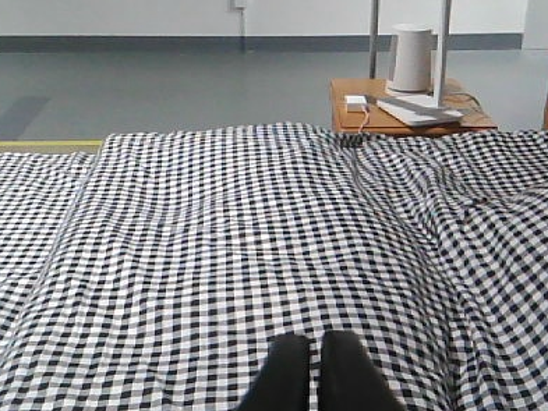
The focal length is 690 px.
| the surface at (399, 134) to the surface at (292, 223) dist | 75 cm. |
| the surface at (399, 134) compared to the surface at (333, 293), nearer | The surface at (333, 293). |
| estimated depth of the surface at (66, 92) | 380 cm. |
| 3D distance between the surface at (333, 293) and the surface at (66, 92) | 328 cm. |
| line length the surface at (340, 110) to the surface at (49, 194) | 80 cm. |
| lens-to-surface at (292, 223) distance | 102 cm. |
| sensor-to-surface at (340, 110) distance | 182 cm. |
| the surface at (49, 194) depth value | 134 cm. |
